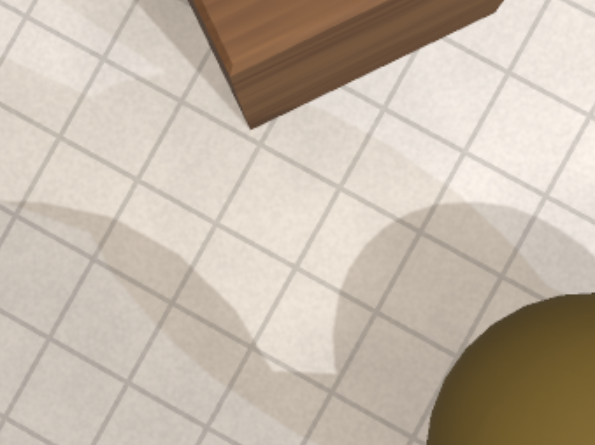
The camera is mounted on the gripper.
Looking through the camera, the spot at column 580, row 97 is about 13.4 centimetres away.
The distance between the camera and the spot at column 357, row 298 comes out to 13.2 centimetres.
The range from the camera to the spot at column 504, row 291 is 13.2 centimetres.
The spot at column 358, row 437 appears at a camera distance of 13.1 centimetres.
Relative to the camera, the spot at column 313, row 260 sits at a depth of 13.3 centimetres.
In this image, the depth of the spot at column 60, row 386 is roughly 13.2 centimetres.
The distance between the camera and the spot at column 418, row 125 comes out to 13.4 centimetres.
Straight-line distance, the spot at column 313, row 260 to the spot at column 60, row 386: 4.0 centimetres.
